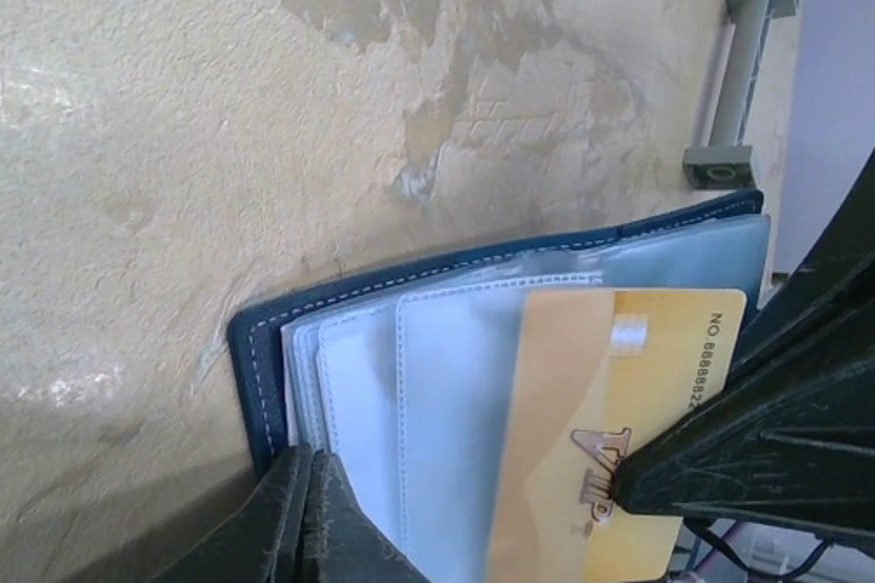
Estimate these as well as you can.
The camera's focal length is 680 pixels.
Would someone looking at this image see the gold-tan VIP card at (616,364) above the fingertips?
Yes.
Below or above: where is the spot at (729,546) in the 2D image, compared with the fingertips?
Below.
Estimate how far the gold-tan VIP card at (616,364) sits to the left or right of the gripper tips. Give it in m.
0.072 meters to the right.
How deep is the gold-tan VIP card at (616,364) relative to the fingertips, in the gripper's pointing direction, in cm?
2.3 centimeters.
